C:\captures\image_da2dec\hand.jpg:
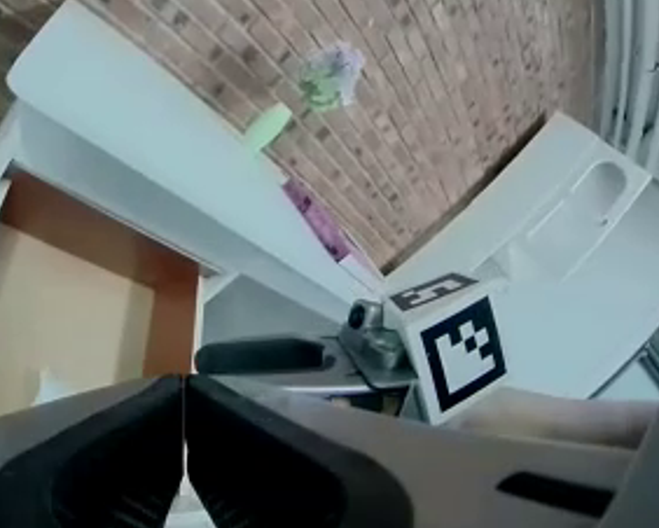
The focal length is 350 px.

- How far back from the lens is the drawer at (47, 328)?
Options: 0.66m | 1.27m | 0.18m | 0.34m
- 0.34m
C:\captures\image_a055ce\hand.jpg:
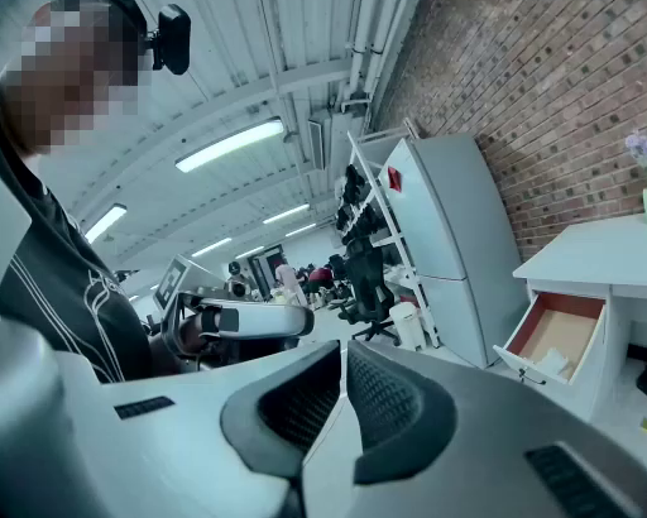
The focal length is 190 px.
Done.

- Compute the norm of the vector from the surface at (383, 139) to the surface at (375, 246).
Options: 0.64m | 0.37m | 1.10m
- 1.10m
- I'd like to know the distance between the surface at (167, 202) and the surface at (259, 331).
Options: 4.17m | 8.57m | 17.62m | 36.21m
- 4.17m
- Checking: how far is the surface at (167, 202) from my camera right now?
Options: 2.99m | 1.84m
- 2.99m
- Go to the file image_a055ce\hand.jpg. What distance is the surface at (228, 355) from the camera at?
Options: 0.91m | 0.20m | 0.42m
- 0.20m
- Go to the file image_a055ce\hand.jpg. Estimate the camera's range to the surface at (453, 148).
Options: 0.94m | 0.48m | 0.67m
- 0.94m
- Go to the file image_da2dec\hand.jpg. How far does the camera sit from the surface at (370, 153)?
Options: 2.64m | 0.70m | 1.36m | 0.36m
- 1.36m
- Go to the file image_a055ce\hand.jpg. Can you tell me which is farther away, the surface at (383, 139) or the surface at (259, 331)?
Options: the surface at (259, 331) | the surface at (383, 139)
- the surface at (383, 139)
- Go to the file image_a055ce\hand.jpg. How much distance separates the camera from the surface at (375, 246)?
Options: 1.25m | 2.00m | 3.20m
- 2.00m
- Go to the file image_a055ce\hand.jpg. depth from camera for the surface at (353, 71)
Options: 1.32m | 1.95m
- 1.32m
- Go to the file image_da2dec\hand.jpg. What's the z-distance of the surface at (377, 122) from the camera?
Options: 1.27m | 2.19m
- 1.27m
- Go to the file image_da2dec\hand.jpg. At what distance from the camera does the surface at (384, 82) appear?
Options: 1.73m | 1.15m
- 1.15m
